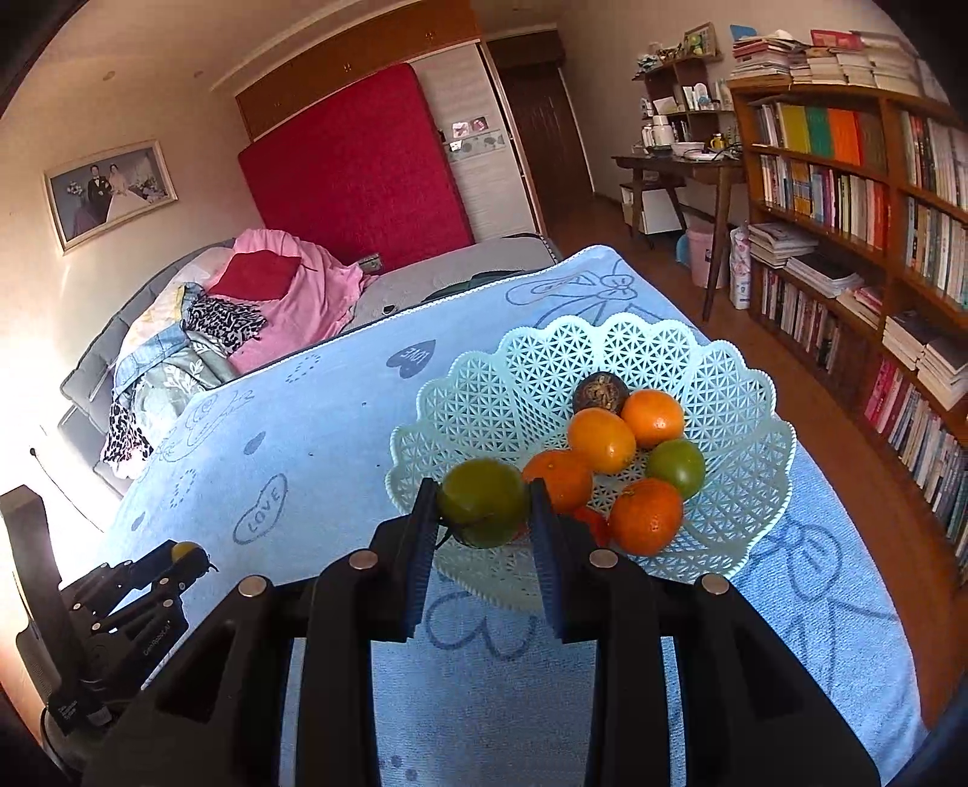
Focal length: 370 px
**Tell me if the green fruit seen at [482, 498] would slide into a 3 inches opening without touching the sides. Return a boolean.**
True

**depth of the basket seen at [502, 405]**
The basket seen at [502, 405] sits 26.3 centimeters from the camera.

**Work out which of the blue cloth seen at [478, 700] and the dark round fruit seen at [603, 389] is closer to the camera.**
Comparing how far the blue cloth seen at [478, 700] and the dark round fruit seen at [603, 389] are from the camera, the nearer is the blue cloth.

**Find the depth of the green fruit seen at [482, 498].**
The green fruit seen at [482, 498] sits 10.9 centimeters from the camera.

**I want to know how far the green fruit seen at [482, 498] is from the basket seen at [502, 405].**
The basket seen at [502, 405] lies at a distance from the green fruit seen at [482, 498] of about 15.7 centimeters.

